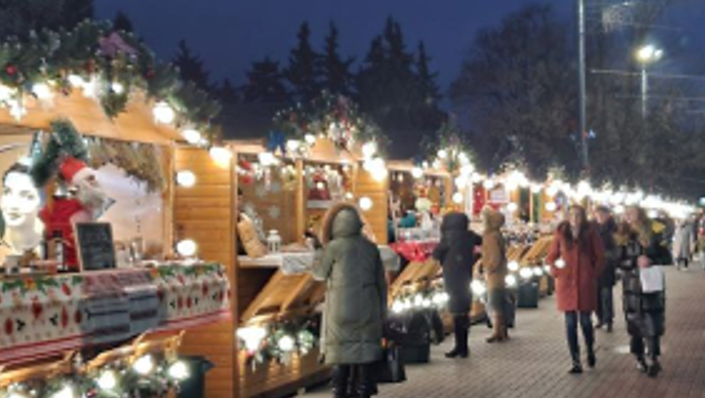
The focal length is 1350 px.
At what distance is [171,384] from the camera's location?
10133mm

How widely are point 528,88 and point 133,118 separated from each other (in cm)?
4105

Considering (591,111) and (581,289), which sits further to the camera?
(591,111)

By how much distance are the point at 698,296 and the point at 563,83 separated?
81.8 feet

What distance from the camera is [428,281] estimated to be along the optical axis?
61.2 feet

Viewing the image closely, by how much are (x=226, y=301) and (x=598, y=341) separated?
820cm

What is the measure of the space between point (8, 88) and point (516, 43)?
5008cm

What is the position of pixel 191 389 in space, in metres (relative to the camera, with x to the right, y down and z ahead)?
(-1.24, 1.46, 10.39)

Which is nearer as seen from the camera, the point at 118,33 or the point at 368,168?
the point at 118,33

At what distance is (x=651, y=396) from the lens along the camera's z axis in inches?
483

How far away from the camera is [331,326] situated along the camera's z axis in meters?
11.6

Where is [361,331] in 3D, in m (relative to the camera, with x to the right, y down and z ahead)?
(0.08, 1.13, 11.54)

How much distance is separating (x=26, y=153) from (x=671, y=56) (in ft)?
151

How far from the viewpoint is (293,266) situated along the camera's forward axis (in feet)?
39.1

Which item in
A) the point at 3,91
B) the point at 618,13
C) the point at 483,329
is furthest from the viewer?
the point at 618,13

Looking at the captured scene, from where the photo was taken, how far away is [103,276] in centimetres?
892

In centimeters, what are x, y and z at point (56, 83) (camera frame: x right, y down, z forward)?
(-188, -73, 866)

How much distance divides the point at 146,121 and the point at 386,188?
22.8 feet

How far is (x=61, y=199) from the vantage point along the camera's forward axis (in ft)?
30.7

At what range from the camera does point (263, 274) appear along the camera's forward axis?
1197 cm

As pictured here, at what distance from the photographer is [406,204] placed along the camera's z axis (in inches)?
796

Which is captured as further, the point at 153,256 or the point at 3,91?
the point at 153,256

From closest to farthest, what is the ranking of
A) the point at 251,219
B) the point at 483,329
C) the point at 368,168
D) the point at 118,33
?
the point at 118,33 → the point at 251,219 → the point at 368,168 → the point at 483,329
